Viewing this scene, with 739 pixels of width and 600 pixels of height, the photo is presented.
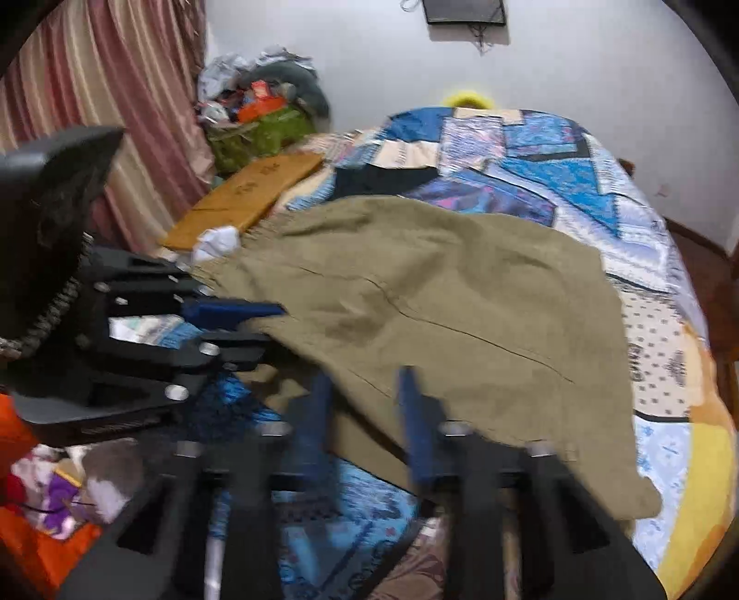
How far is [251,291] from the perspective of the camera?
0.612 ft

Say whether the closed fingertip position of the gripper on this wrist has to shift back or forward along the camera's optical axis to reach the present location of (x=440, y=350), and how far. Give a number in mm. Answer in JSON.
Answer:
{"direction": "forward", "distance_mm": 21}

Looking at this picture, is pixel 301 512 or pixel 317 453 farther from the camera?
pixel 301 512

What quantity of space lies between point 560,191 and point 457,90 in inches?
49.33

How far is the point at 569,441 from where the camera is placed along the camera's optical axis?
10.4 centimetres

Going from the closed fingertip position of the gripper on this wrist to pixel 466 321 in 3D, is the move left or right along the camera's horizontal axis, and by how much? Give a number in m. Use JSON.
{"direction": "right", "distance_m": 0.063}

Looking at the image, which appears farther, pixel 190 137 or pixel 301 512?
pixel 190 137

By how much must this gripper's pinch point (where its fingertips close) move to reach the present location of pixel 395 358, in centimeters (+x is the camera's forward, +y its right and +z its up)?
(1.8, 1.7, 0.9)

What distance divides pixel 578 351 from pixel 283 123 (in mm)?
1753

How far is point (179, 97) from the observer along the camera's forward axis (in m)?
1.206

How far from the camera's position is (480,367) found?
0.140 meters

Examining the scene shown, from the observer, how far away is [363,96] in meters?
1.371

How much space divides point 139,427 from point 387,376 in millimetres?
111

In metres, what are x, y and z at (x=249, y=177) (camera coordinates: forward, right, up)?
(0.838, -0.375, 0.435)

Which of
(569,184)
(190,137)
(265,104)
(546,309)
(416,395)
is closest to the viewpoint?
(416,395)

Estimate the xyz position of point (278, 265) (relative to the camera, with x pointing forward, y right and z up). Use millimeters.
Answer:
(200, -60, 29)

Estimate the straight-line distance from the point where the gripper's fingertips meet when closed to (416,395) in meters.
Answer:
0.035

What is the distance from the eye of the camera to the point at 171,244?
2.172 feet

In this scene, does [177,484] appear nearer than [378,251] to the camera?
Yes

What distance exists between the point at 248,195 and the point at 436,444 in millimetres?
825

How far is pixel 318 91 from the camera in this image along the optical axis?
136.1 centimetres

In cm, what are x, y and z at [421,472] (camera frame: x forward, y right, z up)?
(6.5, 1.6, -4.4)

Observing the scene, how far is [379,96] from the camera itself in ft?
4.381

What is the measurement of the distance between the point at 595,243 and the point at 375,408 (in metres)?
0.428

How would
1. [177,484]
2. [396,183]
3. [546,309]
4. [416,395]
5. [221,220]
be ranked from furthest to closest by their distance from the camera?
1. [221,220]
2. [396,183]
3. [546,309]
4. [416,395]
5. [177,484]

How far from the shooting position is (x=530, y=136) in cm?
54.1

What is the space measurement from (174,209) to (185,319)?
1.700 meters
